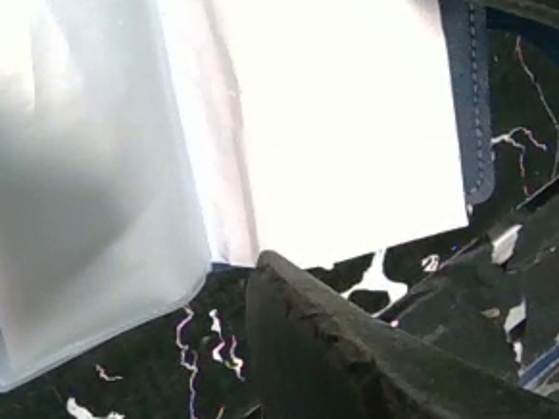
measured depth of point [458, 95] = 0.20 metres
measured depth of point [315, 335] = 0.11 metres
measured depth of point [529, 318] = 0.31 metres
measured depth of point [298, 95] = 0.19 metres
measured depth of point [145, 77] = 0.17 metres
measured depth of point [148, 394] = 0.23 metres
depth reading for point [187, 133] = 0.19 metres
